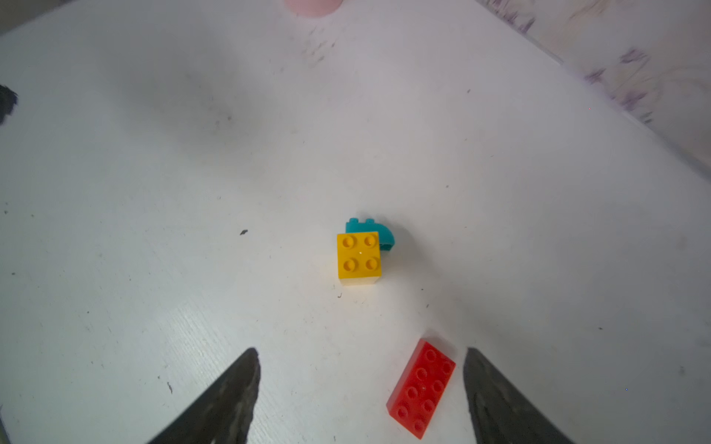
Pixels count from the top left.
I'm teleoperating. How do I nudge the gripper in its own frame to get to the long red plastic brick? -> Right 4.7 cm, down 13.3 cm, forward 6.2 cm
